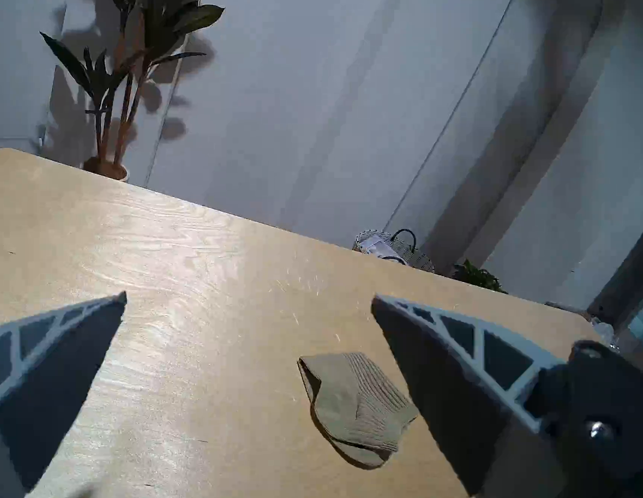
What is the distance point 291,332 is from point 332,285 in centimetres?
12.2

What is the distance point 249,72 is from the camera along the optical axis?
1.632m

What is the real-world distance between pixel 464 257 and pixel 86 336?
2784 millimetres

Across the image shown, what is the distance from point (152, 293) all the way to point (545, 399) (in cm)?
34.6

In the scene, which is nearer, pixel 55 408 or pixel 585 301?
pixel 55 408

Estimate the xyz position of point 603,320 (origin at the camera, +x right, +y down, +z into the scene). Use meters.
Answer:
(2.941, 0.780, 3.747)

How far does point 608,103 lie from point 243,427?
2.677 m

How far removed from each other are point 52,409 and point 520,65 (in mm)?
2465

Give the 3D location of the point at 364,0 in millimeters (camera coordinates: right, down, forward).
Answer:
(234, -1145, 1563)

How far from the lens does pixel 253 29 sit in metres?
1.520

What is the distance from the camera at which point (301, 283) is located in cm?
47.8

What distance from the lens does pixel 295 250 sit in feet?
1.762

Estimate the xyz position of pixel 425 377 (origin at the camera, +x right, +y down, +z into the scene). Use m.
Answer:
(0.025, 0.031, 0.092)

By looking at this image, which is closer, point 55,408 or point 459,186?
point 55,408

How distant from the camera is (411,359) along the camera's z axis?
0.323 feet

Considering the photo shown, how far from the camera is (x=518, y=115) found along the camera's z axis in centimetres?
214.2

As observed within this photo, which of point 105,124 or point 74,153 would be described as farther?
point 74,153

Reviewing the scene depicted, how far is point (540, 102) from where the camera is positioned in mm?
2126

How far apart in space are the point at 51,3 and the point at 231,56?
857 mm

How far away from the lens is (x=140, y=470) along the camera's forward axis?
22.3 cm

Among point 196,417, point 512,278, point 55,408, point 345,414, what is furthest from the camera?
point 512,278

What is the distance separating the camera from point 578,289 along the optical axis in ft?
10.843

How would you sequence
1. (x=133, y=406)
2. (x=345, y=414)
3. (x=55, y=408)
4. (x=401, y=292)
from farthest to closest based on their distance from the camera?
1. (x=401, y=292)
2. (x=345, y=414)
3. (x=133, y=406)
4. (x=55, y=408)
